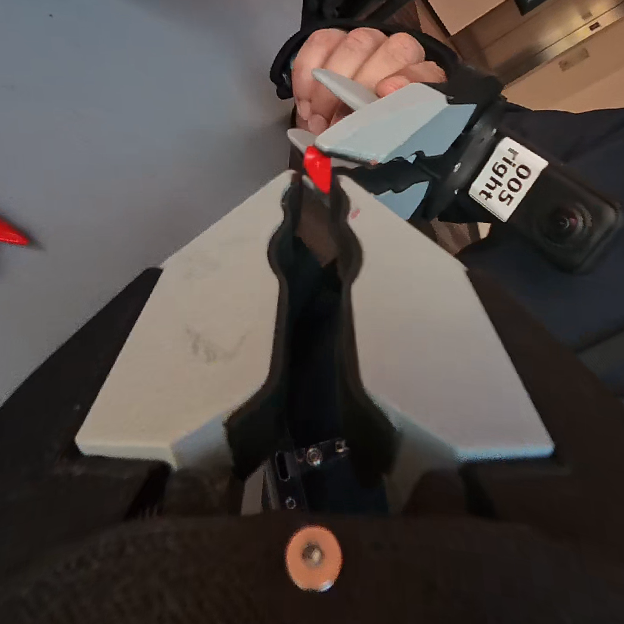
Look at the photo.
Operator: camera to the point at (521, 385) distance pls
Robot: From the lens, the point at (521, 385) is about 7.5 centimeters away.
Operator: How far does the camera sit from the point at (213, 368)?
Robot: The depth of the point at (213, 368) is 7.8 centimeters.
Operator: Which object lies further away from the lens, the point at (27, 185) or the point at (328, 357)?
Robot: Of the point at (27, 185) and the point at (328, 357), the more remote from the camera is the point at (328, 357).
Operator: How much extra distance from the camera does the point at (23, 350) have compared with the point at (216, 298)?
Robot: The offset in depth of the point at (23, 350) relative to the point at (216, 298) is 6.0 centimeters.
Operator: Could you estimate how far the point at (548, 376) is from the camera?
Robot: The distance between the camera and the point at (548, 376) comes out to 7.6 centimeters.
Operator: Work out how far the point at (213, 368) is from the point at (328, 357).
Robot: Between the point at (213, 368) and the point at (328, 357), the distance is 26.6 centimeters.
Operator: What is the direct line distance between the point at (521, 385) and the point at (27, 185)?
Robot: From the point at (521, 385) to the point at (27, 185) it is 16.8 centimeters.
